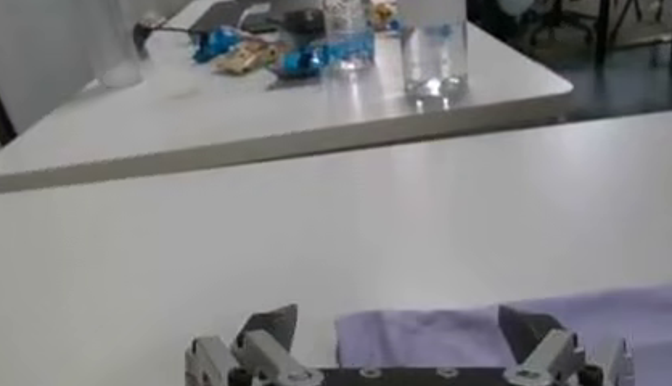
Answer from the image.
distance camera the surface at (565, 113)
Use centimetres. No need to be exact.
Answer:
50 cm.
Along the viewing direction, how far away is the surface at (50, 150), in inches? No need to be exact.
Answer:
22 in.
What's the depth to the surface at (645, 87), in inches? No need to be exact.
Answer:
102 in.
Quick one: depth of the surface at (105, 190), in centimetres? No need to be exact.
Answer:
44 cm.
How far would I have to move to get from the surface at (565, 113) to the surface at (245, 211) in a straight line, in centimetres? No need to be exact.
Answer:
33 cm.
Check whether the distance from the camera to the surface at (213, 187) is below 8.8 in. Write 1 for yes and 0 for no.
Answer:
0
